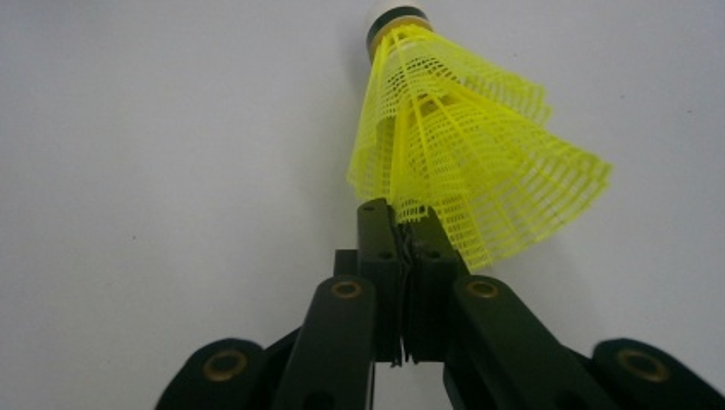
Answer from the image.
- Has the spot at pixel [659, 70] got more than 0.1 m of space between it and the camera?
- Yep.
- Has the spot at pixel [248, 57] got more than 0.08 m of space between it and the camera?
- Yep.
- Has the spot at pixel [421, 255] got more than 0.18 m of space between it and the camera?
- Nope.
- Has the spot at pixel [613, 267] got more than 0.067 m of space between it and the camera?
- Yep.
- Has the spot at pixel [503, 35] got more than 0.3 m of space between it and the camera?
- Nope.
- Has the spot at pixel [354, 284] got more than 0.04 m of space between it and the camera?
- Yep.
